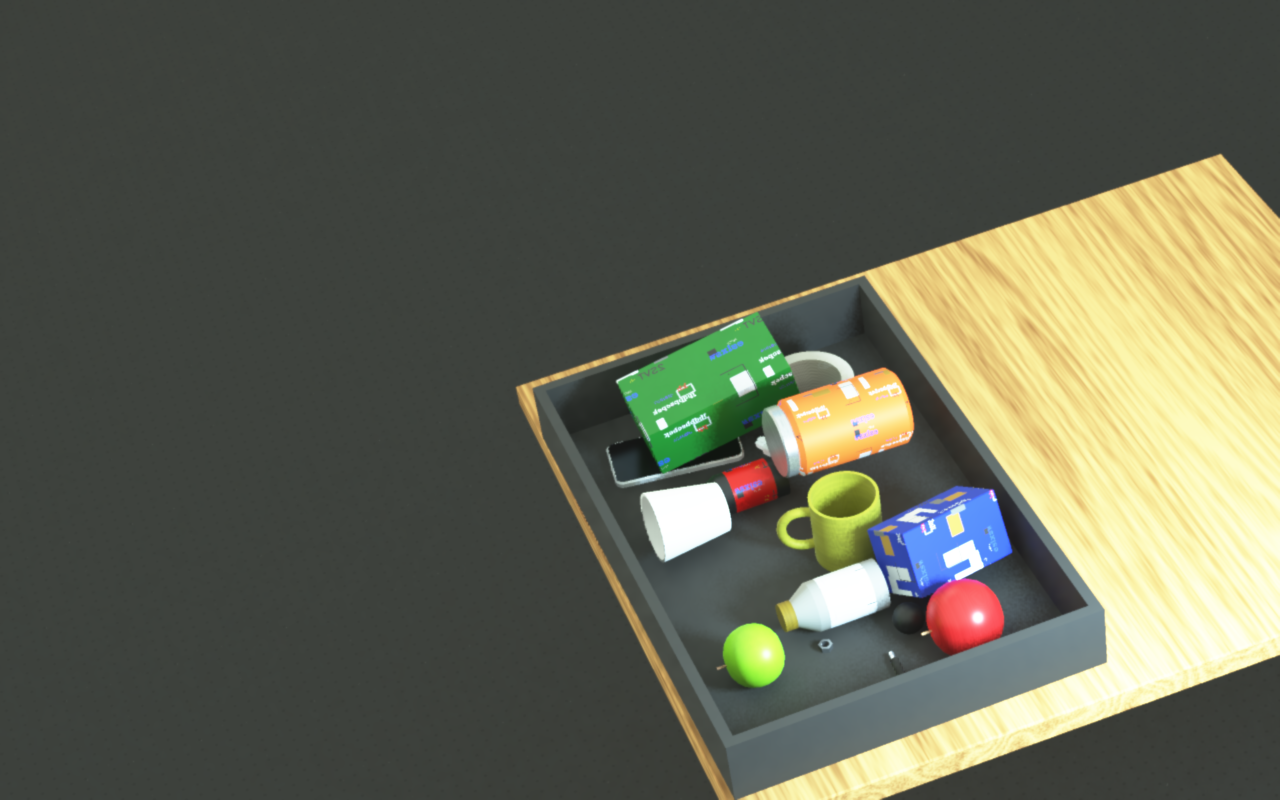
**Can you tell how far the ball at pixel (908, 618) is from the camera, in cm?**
298

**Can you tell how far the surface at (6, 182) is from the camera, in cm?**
517

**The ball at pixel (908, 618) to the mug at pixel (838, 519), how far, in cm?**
13

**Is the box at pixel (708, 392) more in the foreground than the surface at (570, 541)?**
yes

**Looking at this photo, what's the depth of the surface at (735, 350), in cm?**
320

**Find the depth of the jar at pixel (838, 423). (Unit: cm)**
309

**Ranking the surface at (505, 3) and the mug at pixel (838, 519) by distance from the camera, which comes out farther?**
surface at (505, 3)

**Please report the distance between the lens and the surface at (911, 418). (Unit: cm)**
311

